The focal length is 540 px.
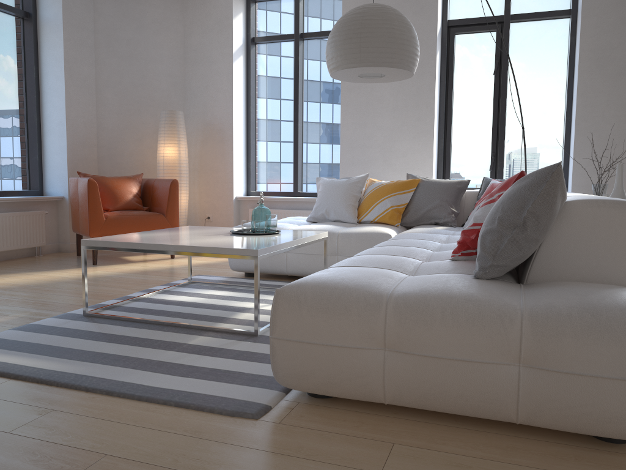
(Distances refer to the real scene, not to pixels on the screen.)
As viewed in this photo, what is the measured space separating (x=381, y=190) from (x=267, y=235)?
156 cm

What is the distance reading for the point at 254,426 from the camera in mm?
1729

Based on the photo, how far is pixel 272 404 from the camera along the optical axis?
1882 mm

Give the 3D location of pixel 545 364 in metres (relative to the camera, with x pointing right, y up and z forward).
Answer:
(0.69, -0.38, 1.60)

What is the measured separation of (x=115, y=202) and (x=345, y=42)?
120 inches

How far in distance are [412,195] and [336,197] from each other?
65 cm

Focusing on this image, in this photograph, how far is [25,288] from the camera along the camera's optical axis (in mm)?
3874

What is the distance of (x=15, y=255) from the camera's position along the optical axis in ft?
17.5

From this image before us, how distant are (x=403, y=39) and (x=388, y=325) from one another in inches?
82.4

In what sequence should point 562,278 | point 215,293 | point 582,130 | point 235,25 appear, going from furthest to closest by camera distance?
point 235,25 → point 582,130 → point 215,293 → point 562,278

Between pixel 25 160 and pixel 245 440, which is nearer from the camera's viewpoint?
pixel 245 440

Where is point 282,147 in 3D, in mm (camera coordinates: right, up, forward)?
(-369, 1069, 6607)

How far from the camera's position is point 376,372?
70.1 inches

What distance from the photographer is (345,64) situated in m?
3.28

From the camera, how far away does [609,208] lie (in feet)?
6.44

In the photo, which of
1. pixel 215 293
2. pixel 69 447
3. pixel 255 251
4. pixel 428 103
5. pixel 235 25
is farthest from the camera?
pixel 235 25

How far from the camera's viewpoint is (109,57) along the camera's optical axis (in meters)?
6.09

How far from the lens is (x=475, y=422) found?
1.77 meters

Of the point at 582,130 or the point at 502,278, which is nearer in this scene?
the point at 502,278

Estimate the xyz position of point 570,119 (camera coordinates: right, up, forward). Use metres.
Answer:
(2.56, 1.15, 5.40)

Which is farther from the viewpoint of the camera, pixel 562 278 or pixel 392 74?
pixel 392 74

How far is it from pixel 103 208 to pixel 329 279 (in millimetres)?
3942

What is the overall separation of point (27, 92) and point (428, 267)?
5187 millimetres
